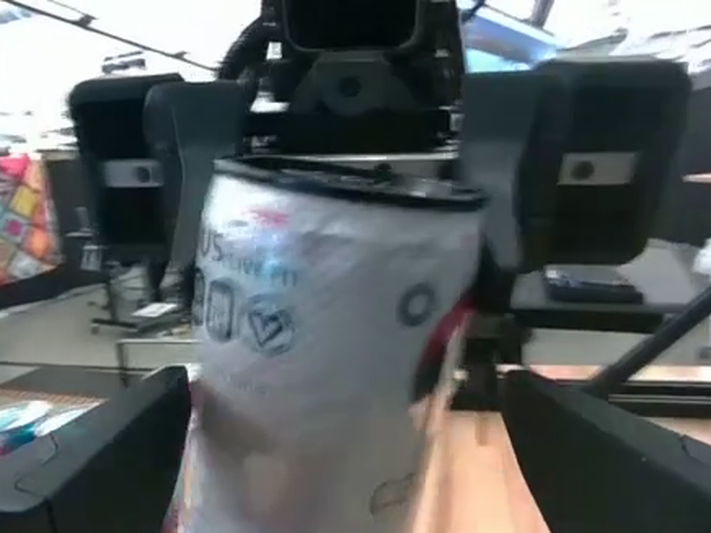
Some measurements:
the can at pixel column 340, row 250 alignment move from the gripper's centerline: Left 0.4 cm / up 3.4 cm.
